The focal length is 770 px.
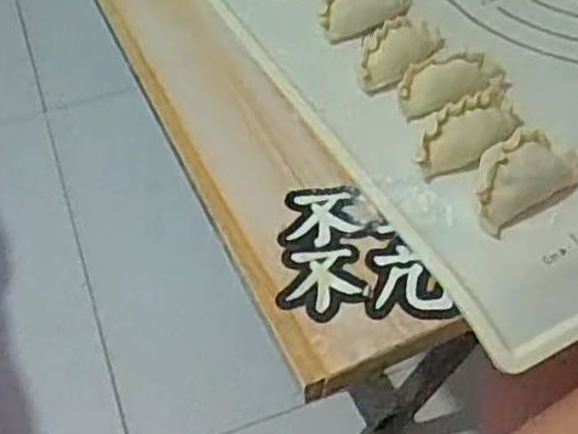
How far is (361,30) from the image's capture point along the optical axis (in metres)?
0.43

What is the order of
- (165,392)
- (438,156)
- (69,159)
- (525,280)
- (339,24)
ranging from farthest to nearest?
(69,159)
(165,392)
(339,24)
(438,156)
(525,280)

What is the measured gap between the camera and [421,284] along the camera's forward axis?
0.33 m

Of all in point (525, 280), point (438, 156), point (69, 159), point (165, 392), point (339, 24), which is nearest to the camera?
point (525, 280)

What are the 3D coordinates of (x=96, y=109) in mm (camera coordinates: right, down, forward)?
(-312, -174, 1259)

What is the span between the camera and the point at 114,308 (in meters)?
0.93

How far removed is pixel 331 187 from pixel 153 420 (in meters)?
0.58

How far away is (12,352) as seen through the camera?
984mm

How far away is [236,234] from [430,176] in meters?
0.10

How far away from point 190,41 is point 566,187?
220 millimetres

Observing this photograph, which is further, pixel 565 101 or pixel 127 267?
pixel 127 267

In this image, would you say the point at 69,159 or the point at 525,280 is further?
the point at 69,159

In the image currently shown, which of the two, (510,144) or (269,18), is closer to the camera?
(510,144)

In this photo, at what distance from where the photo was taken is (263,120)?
392 millimetres

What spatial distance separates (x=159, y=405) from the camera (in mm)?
857

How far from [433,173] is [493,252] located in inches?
2.08

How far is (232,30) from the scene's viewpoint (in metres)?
0.44

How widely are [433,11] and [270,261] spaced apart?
19.0 centimetres

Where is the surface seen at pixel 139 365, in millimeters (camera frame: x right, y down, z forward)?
(-170, 169, 886)

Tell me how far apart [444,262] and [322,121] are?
10.3cm

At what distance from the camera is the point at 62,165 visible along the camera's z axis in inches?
47.49

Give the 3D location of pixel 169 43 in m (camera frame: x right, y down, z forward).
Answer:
(-0.068, -0.099, 0.440)

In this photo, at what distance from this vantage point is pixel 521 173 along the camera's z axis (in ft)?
1.11
